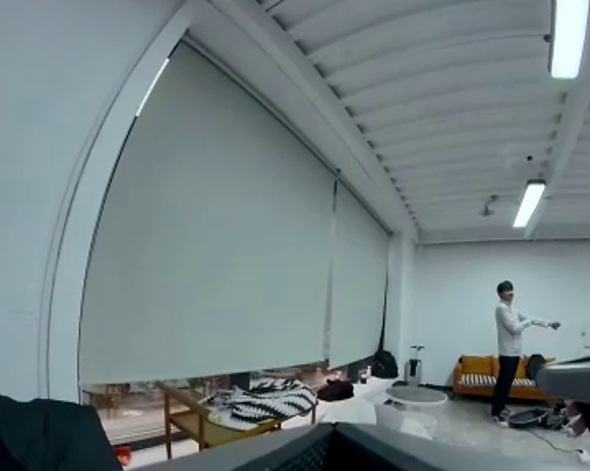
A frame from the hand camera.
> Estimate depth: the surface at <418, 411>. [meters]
1.67
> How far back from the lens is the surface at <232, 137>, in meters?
1.54
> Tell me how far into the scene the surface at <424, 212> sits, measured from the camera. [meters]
3.68
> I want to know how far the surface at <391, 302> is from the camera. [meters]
3.40
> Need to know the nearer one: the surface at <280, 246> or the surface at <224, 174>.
surface at <224, 174>
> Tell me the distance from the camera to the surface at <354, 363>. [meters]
2.54
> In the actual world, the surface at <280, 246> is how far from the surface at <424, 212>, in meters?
2.92
